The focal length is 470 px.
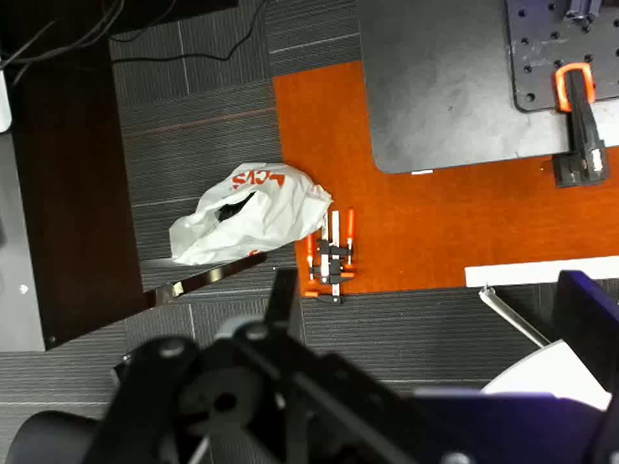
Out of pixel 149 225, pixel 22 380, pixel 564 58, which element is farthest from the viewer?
pixel 22 380

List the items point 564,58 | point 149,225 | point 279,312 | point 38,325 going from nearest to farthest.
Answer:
point 279,312 < point 564,58 < point 38,325 < point 149,225

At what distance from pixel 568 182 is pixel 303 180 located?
0.77m

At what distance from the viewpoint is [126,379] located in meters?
0.10

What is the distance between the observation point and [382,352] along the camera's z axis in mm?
1241

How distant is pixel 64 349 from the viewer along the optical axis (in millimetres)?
1577

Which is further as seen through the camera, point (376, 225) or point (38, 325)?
point (376, 225)

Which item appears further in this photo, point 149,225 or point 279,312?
point 149,225

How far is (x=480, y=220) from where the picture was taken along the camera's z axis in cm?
111.7

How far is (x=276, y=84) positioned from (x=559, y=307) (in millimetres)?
1173

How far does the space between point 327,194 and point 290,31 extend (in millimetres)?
426

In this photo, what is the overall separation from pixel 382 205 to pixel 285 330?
108.9cm

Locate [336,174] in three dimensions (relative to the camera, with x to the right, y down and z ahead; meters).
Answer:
(0.071, -0.148, 1.213)

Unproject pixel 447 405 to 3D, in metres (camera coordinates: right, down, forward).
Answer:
(0.027, 0.034, 0.092)

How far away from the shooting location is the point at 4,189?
623 millimetres

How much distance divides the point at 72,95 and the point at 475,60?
0.56 metres

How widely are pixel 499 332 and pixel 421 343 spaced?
194 millimetres

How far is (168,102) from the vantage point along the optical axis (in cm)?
134.3

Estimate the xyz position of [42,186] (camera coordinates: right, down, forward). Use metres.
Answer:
(-0.351, -0.060, 0.648)

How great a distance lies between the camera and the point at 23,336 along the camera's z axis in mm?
641

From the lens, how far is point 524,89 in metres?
0.44

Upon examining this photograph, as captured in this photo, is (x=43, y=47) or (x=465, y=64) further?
(x=43, y=47)

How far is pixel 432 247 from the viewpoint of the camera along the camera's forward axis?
116.4 centimetres
